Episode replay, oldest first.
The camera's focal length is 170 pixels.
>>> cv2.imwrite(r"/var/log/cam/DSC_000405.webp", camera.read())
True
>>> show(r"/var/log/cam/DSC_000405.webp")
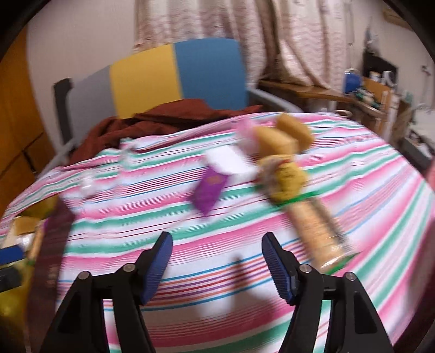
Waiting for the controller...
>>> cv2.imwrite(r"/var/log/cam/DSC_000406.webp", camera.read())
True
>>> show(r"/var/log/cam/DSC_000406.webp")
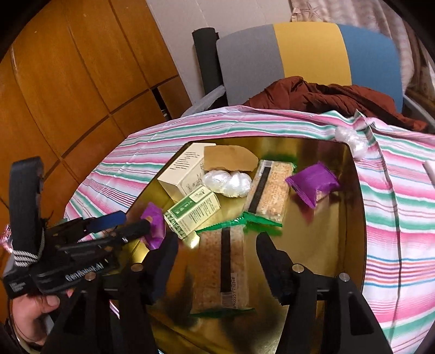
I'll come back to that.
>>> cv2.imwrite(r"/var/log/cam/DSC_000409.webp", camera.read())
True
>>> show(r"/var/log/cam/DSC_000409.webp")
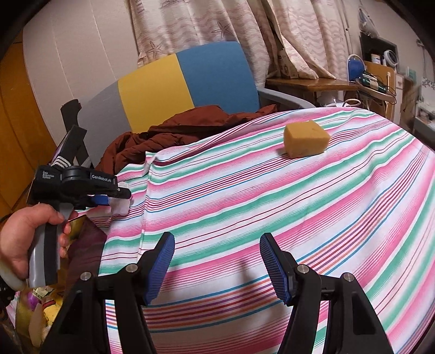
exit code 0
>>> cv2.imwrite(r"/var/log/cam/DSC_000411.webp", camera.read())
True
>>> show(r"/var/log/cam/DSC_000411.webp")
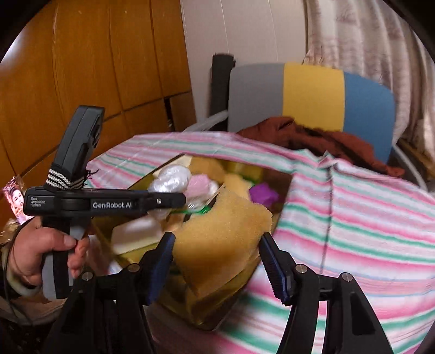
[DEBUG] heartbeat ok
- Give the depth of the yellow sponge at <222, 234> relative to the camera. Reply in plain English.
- Close to 4.5 inches.
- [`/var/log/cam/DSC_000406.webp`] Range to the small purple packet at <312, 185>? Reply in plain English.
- Somewhere near 6.7 inches.
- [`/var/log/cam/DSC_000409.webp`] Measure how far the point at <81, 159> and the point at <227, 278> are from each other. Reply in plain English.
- About 50.8 inches.
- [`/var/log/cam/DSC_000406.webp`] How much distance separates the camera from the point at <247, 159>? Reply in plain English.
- Close to 9.0 inches.
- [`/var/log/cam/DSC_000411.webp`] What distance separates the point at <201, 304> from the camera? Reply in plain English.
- Close to 6.6 inches.
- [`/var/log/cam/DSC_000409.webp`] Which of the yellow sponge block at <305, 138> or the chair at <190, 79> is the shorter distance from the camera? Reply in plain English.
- It looks like the yellow sponge block is nearer.
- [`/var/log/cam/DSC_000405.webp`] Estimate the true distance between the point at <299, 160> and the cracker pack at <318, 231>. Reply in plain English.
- Roughly 6.4 inches.
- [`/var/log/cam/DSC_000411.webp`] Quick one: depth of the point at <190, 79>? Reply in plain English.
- It's 51.2 inches away.
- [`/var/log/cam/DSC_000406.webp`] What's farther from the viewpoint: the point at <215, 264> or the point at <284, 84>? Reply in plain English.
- The point at <284, 84> is the farther one.
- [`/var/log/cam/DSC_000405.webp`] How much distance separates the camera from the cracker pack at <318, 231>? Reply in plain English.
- It's roughly 5.9 inches from the lens.
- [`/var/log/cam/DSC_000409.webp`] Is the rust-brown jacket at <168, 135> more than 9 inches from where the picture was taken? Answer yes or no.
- yes
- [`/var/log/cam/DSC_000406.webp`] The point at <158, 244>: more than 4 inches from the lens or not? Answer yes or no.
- yes
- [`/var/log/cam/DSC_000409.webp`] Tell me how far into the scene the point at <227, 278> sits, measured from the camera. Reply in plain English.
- It's 6.0 inches away.
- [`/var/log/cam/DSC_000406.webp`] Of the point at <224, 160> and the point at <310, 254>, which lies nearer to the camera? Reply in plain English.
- The point at <310, 254> is closer.
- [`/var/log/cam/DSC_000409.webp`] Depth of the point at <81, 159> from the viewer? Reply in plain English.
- Looks like 35.9 inches.
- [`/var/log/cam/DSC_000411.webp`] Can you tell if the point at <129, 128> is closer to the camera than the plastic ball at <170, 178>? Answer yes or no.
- no
